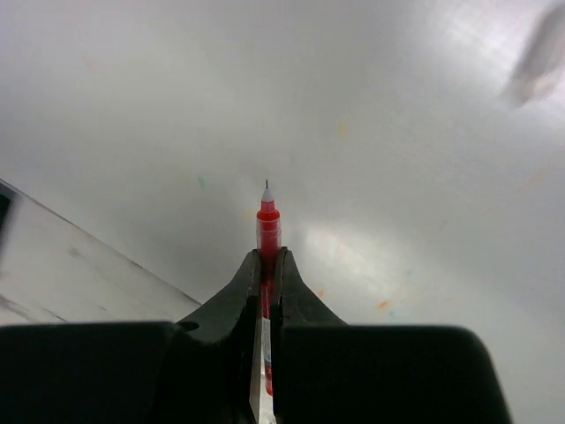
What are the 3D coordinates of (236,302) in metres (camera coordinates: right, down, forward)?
(-0.012, 0.023, 0.090)

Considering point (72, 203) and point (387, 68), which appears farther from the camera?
point (72, 203)

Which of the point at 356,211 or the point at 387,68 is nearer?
the point at 387,68

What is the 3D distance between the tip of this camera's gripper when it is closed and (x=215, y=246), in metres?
0.070

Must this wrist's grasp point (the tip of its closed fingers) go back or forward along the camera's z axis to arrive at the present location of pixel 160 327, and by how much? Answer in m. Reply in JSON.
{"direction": "back", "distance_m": 0.115}

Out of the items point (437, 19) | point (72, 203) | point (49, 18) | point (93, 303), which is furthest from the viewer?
point (93, 303)

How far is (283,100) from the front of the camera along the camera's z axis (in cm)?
17.7

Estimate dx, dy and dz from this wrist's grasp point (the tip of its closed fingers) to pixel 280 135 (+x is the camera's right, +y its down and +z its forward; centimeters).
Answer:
(0.3, -6.1, 3.4)

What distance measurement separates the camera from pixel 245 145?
0.187 meters

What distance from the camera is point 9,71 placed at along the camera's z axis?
19.4cm

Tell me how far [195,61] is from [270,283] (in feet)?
0.425

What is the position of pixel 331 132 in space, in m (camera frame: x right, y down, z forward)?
(0.024, -0.042, 0.179)

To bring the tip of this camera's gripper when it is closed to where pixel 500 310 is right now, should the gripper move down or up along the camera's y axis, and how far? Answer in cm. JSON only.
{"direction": "down", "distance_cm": 3.5}

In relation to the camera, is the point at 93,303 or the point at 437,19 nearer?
the point at 437,19

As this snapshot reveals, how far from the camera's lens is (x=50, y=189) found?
214mm

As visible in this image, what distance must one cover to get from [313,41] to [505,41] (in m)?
0.086

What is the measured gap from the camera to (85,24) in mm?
180

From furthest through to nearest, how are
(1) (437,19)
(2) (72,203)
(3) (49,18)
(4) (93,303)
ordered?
1. (4) (93,303)
2. (2) (72,203)
3. (3) (49,18)
4. (1) (437,19)

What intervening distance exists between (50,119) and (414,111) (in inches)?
7.92

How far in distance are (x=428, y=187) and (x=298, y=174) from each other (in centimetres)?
6.8

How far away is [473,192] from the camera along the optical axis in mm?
178

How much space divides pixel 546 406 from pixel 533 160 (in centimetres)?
15.4

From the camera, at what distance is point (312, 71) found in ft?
0.561

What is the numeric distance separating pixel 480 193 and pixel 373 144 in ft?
0.197

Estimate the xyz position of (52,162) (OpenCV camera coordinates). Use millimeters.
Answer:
(-140, -32, 208)

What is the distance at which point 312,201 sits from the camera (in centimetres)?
19.2

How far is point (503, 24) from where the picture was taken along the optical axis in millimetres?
153
